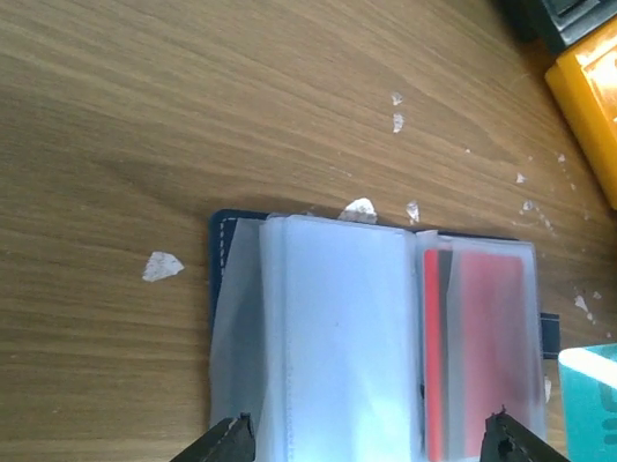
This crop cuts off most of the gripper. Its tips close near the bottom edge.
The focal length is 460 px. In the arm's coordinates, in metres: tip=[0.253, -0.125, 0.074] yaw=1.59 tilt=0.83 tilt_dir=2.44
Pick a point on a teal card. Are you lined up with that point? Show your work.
Teal card: at (612, 427)
Spot straight below the gripper: (267, 416)
Gap right in the image ≈ 0.107 m
Gap up in the image ≈ -0.009 m
Image right, in the arm's axes = (cos(yaw), sin(yaw)) = (cos(1.59), sin(1.59)) = (-0.019, 1.000)
Image up, in the arm's axes = (-sin(yaw), cos(yaw)) = (-1.000, -0.019)
Move = gap right × image right + gap up × image up = 0.107 × (-0.019, 1.000) + (-0.009) × (-1.000, -0.019) = (0.007, 0.107) m
Goal = tip + move = (0.253, -0.125) + (0.007, 0.107) = (0.260, -0.018) m
Length of the move = √(0.007² + 0.107²) = 0.107 m
Lined up (within 0.02 m)? 0.107 ≥ 0.02, so no
